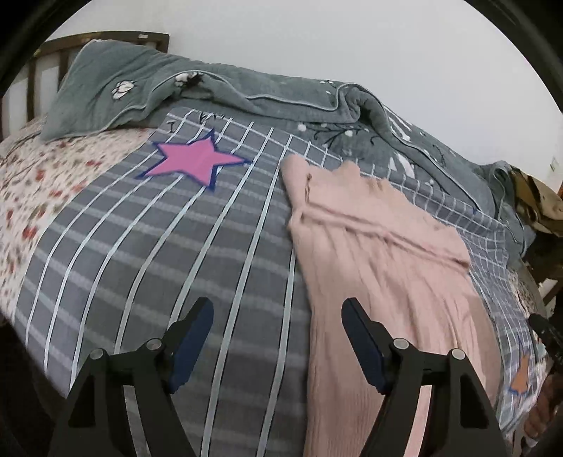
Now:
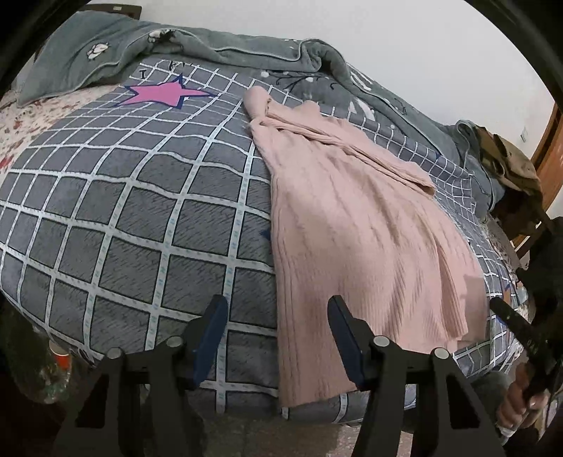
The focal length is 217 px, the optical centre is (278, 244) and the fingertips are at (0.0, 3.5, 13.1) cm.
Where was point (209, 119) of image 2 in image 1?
[246, 213]
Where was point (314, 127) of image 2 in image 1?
[356, 215]
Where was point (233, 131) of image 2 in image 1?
[272, 235]
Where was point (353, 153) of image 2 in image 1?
[393, 241]
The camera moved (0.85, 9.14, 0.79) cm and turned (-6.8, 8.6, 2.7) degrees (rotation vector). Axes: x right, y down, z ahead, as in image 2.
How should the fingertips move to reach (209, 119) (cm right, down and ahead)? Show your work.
Same point in image 1: (246, 213)
Lens distortion: too large to triangulate
Depth ≈ 22.4 cm
Right of the camera ≈ -8.4 cm
Down from the camera ≈ -15.4 cm
Offset = (right, down, depth) - fingertips = (-8.4, -15.4, 22.4) - (0.0, 3.5, 13.1) = (-8.4, -18.9, 9.3) cm
Is that point where the fingertips would close? no
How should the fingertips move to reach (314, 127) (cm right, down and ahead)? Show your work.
Same point in image 1: (356, 215)
Lens distortion: too large to triangulate
Depth ≈ 28.4 cm
Right of the camera ≈ 5.3 cm
Down from the camera ≈ -17.3 cm
Offset = (right, down, depth) - fingertips = (5.3, -17.3, 28.4) - (0.0, 3.5, 13.1) = (5.3, -20.8, 15.3) cm
Is that point where the fingertips would close? no
